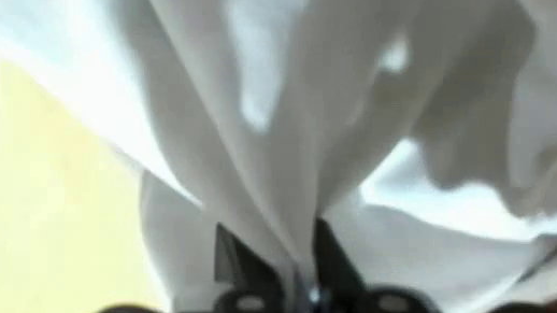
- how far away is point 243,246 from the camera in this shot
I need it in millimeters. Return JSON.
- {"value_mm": 153}
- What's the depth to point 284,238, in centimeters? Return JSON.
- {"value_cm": 15.0}
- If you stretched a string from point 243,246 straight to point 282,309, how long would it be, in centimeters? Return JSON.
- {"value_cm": 2.5}
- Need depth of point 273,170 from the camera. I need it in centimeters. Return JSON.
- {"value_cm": 15.3}
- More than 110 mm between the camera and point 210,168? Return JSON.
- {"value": true}
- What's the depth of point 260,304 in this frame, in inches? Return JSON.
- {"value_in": 5.0}
